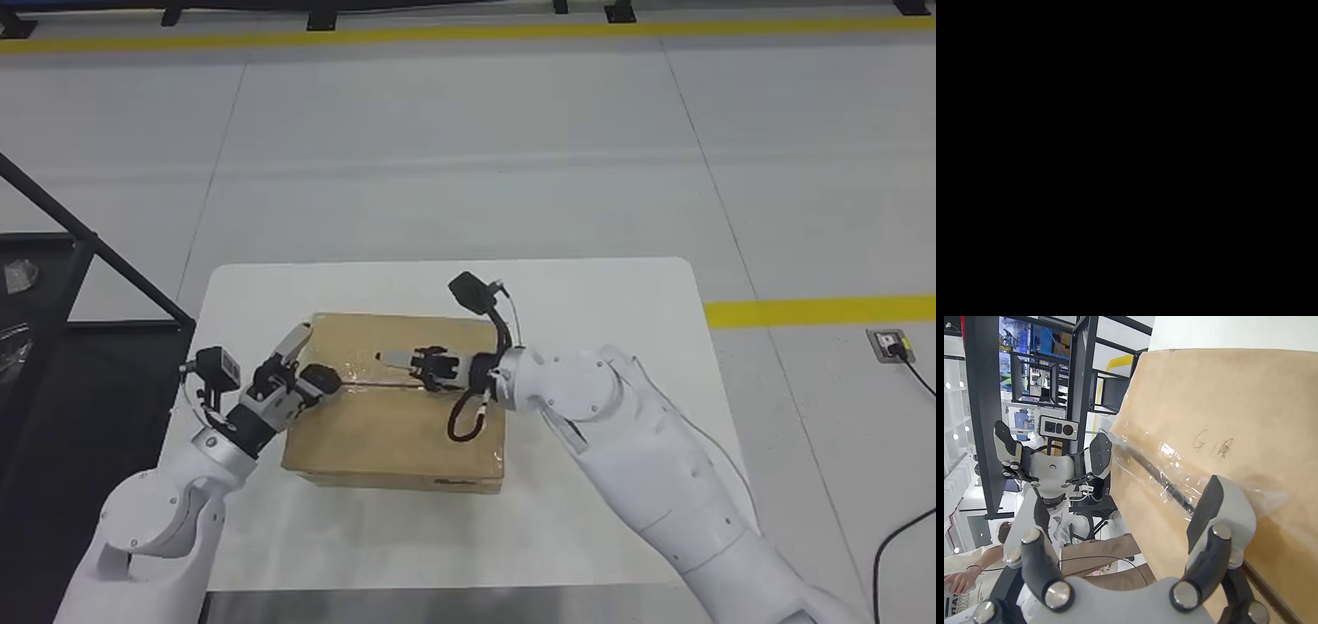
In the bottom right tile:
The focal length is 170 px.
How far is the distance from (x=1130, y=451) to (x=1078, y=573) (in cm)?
88.3

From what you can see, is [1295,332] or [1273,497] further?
[1295,332]

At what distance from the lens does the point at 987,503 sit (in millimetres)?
586

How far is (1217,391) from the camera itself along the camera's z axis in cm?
13.9

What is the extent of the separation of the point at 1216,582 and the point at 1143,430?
7.57 inches

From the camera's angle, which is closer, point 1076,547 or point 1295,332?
point 1295,332

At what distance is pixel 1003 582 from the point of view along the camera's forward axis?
0.224 ft

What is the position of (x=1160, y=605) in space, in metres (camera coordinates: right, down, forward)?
(0.010, 0.046, 0.057)

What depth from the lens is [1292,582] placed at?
0.309 ft

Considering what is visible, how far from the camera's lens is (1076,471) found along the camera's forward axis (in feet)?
0.802

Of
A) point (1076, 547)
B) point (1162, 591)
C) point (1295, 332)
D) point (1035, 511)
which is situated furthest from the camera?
point (1076, 547)

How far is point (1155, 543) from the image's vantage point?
20.9 centimetres

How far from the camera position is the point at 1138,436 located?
0.238m

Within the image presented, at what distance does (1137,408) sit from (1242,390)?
14.5 centimetres

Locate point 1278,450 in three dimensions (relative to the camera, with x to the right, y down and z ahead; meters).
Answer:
(0.092, -0.012, 0.103)

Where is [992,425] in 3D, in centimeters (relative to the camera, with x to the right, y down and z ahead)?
(-47.7, -15.0, 56.7)

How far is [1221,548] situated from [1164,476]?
12.5cm

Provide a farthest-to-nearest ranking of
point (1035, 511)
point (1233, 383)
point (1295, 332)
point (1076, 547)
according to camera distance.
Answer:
point (1076, 547), point (1295, 332), point (1233, 383), point (1035, 511)

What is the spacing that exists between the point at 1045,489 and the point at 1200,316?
18.32 inches

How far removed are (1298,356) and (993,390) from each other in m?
0.797

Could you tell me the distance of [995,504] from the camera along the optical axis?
0.615 meters

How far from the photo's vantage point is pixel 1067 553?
0.888m

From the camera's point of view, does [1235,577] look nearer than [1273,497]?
Yes
